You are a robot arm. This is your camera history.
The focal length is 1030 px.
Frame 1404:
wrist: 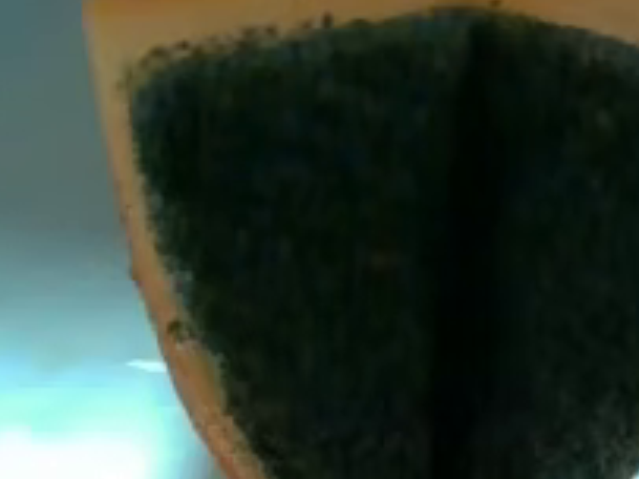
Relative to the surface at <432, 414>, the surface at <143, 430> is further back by 0.059m.
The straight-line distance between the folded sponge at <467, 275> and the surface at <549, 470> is 0.015m.
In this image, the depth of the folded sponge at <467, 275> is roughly 0.071m.
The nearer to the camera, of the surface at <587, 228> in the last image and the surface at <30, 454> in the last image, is the surface at <587, 228> in the last image.
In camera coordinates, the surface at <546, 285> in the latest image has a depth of 0.070m.
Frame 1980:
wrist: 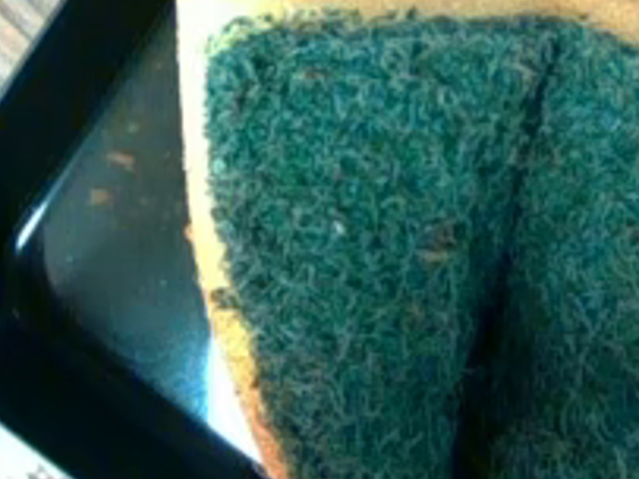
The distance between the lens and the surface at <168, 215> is 0.273m.
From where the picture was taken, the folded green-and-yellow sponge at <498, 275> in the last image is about 0.074m away.
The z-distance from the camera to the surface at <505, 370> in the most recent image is 0.075m.
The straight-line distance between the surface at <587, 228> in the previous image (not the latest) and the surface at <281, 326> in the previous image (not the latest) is 0.022m.
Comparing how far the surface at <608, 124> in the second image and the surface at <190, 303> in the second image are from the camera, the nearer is the surface at <608, 124> in the second image.
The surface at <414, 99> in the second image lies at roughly 0.068m from the camera.
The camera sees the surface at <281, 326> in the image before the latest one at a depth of 0.071m.
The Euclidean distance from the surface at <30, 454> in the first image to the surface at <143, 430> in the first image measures 0.013m.
